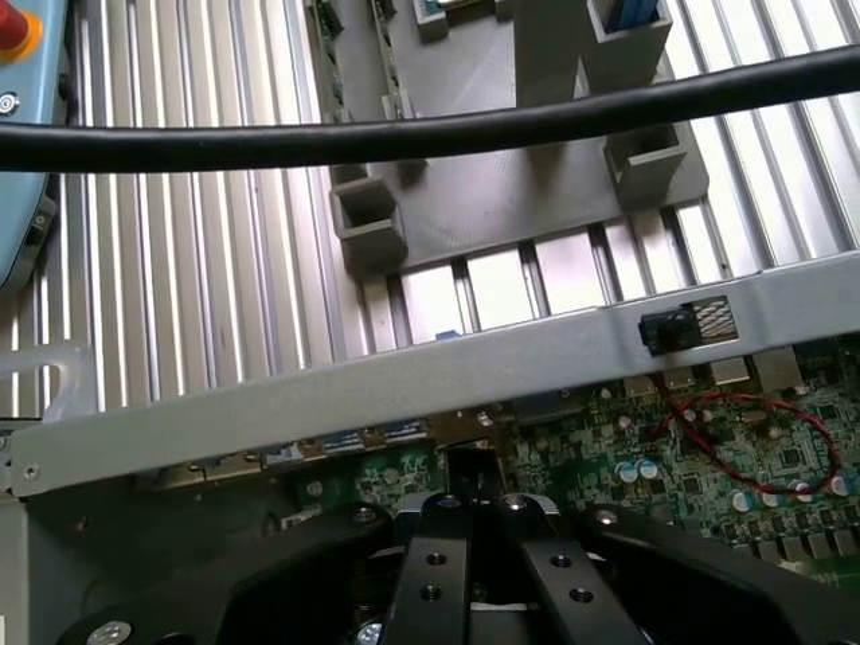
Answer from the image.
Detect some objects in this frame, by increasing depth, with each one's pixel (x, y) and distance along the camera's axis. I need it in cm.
1. green circuit board: [578, 449], 25.7 cm
2. green circuit board: [329, 62], 31.9 cm
3. green circuit board: [380, 19], 32.0 cm
4. open metal computer chassis: [221, 313], 32.3 cm

